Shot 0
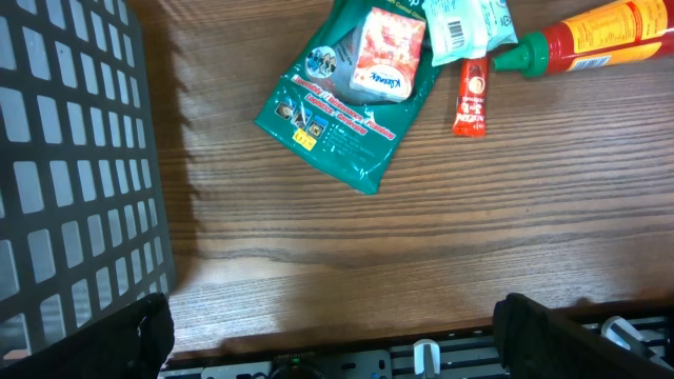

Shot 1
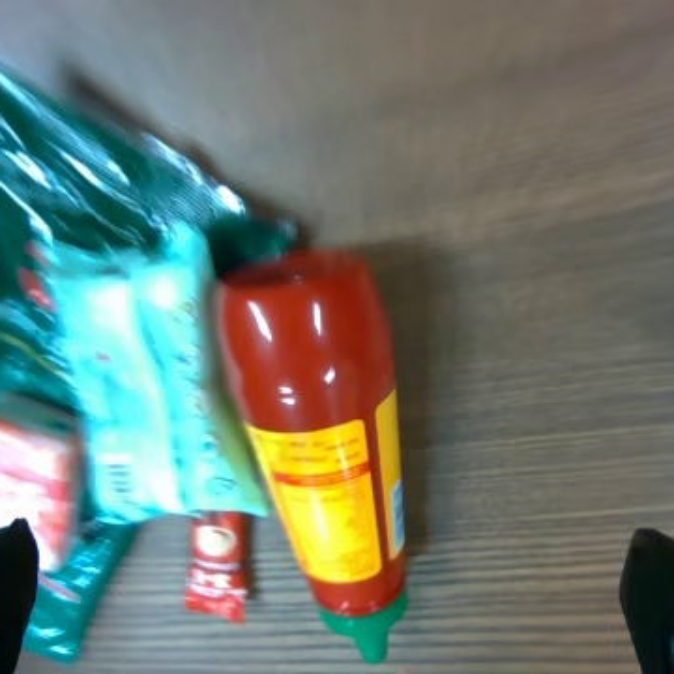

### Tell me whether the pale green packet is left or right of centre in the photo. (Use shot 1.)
Left

